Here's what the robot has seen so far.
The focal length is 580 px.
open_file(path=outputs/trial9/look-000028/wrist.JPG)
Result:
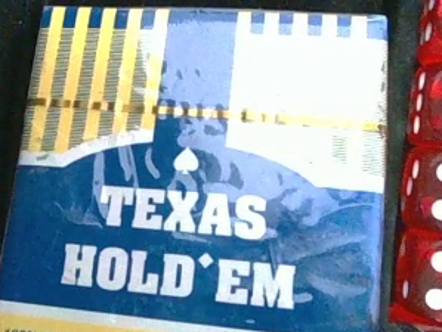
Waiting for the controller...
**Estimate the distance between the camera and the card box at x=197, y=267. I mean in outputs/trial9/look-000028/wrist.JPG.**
approximately 0.093 m

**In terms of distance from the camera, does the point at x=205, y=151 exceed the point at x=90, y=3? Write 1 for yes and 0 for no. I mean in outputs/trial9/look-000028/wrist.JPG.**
0

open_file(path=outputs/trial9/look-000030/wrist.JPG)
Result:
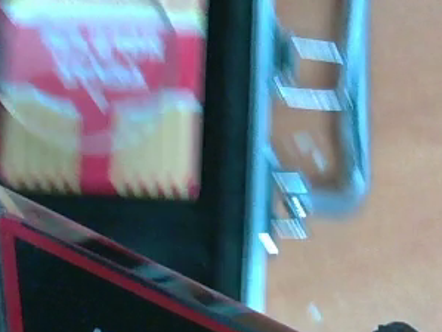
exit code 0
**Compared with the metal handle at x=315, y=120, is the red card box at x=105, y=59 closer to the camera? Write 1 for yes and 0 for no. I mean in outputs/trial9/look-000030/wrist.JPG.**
1

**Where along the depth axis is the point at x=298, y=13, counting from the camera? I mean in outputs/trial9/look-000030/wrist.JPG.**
approximately 0.224 m

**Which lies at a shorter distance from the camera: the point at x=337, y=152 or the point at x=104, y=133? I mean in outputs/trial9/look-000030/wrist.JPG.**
the point at x=104, y=133

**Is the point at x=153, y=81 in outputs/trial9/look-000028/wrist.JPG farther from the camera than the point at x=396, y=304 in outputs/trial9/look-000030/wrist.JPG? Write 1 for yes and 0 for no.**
0

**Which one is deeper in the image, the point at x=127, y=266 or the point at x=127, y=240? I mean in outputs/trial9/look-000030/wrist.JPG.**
the point at x=127, y=240

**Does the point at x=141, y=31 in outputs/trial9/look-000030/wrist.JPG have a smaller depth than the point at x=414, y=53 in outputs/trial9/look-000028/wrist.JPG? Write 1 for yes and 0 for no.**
0

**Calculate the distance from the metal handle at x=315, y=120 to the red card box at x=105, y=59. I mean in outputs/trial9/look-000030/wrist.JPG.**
approximately 0.082 m

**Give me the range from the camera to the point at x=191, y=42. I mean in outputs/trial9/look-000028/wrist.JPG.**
approximately 0.103 m

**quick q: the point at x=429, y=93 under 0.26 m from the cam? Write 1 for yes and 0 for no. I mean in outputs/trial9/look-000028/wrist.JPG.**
1

